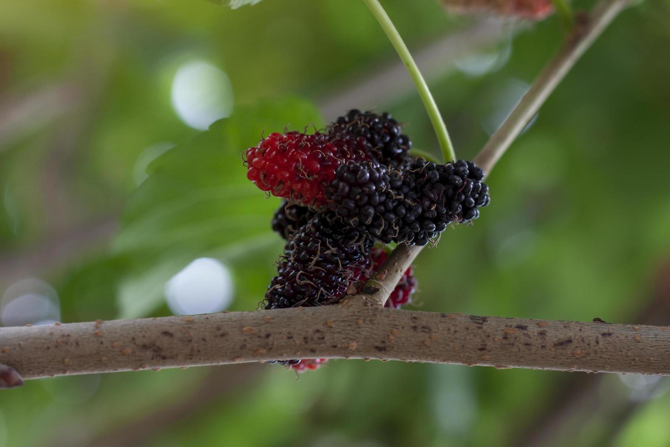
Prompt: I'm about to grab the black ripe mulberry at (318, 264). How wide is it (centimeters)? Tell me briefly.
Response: The black ripe mulberry at (318, 264): about 1.2 cm.

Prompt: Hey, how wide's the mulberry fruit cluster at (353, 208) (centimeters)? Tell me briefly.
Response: Probably around 4.1 cm.

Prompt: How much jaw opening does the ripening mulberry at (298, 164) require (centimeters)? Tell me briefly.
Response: 1.2 cm, roughly.

